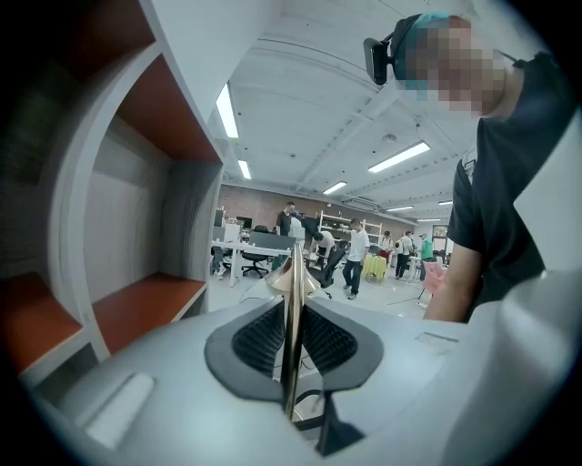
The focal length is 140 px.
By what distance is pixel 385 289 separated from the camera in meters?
3.003

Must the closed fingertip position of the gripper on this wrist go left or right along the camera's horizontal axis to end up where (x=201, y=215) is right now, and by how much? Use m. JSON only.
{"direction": "left", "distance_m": 0.199}

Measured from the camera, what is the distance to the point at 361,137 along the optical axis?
6.530 feet

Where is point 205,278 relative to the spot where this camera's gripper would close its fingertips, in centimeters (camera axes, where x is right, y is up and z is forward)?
(-19.4, -5.3, 15.4)

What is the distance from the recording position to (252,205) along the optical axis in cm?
447.0

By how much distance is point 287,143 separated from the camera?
258.1 centimetres

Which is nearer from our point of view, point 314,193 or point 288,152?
point 288,152

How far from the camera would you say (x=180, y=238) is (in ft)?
0.834

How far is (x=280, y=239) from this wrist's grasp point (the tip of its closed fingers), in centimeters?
227.9

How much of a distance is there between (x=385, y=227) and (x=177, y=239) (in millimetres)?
6205

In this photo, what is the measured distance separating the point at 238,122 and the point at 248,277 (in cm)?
307.8

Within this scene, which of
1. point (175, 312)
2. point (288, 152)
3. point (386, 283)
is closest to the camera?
point (175, 312)

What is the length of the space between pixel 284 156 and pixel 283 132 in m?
0.875

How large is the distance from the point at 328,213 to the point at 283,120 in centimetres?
340.5

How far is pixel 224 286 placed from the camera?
7.312 ft

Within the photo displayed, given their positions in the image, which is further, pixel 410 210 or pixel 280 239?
pixel 410 210

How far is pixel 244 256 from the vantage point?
288.1 centimetres

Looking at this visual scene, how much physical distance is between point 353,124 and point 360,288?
3383 mm

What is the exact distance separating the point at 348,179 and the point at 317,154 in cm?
152.2

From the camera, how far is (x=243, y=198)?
4417 mm

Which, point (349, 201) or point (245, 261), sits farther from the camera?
point (349, 201)

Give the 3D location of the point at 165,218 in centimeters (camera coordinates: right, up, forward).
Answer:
(-28.5, 2.7, 24.6)

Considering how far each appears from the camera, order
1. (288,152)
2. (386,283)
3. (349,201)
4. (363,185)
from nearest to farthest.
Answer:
(288,152), (386,283), (363,185), (349,201)

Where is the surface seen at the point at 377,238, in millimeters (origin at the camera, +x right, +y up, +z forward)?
(3340, -283, 4777)

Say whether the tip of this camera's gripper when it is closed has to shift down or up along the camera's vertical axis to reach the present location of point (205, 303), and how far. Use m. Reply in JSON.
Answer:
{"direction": "down", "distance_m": 0.121}

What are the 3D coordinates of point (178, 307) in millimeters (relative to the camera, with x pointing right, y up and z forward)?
(-168, -115, 156)

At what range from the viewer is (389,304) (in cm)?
224.6
